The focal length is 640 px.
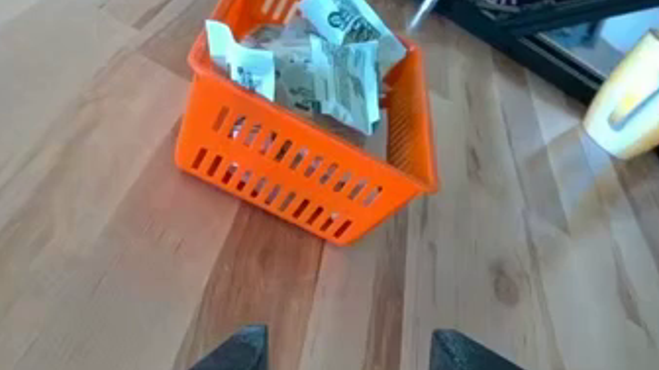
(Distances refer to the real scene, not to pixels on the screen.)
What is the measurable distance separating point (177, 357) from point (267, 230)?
0.289ft

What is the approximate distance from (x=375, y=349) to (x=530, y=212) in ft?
0.722

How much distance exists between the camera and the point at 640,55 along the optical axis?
0.595 meters

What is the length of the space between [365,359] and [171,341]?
0.274 feet

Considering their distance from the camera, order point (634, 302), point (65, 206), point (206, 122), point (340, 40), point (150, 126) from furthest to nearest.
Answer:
point (634, 302), point (340, 40), point (150, 126), point (206, 122), point (65, 206)

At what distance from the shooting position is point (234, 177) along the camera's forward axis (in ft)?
0.905

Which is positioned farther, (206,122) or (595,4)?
(595,4)

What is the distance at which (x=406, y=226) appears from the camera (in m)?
0.349

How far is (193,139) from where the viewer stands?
0.876ft

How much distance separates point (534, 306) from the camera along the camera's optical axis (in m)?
0.356

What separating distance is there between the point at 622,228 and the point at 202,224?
378 mm

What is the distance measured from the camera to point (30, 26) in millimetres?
307

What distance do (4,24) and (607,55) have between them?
26.23 inches

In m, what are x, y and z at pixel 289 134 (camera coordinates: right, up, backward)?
(-0.016, 0.020, -0.255)

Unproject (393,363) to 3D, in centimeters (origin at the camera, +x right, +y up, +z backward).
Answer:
(2.7, -7.5, -26.3)

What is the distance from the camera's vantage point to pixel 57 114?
271 millimetres

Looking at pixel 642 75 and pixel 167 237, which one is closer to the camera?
pixel 167 237

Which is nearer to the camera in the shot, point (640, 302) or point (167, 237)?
point (167, 237)

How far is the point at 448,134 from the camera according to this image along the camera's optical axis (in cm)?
47.0

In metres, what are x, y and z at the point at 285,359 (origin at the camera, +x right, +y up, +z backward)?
(-0.017, -0.066, -0.235)

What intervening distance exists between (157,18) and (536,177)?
299mm

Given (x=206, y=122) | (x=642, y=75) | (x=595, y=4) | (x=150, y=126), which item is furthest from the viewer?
(x=595, y=4)

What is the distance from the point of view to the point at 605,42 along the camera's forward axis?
0.762m
